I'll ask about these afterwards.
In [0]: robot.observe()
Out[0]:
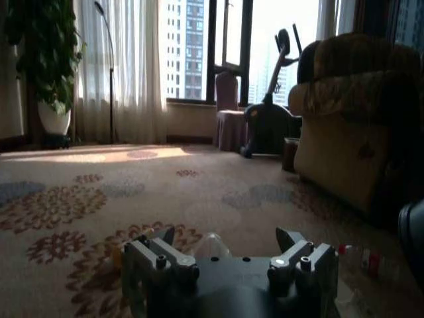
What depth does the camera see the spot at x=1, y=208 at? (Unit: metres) 1.17 m.
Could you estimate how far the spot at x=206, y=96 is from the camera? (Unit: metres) 3.59 m.
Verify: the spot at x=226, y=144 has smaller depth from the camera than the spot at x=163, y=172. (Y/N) N.
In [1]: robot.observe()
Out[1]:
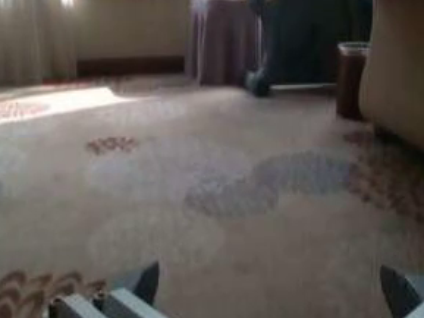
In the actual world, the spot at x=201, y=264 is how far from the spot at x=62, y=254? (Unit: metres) 0.32 m.
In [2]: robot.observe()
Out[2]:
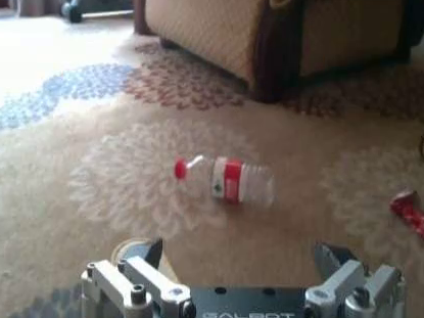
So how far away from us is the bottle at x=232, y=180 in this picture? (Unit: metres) 0.66 m.
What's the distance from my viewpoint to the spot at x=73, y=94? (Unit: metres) 1.16 m.
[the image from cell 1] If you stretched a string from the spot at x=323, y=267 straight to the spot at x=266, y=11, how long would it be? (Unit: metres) 1.81 m.
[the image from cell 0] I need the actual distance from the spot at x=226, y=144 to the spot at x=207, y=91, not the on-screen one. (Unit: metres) 0.91 m.
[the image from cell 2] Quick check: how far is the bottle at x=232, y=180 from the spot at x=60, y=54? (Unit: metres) 1.25 m.
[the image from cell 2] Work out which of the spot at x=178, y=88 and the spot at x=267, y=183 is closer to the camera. The spot at x=267, y=183.
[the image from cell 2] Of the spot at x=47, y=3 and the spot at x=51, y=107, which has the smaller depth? The spot at x=51, y=107.
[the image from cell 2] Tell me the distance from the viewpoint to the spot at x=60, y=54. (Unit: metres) 1.57 m.
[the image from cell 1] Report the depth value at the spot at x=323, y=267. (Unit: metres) 1.03 m.
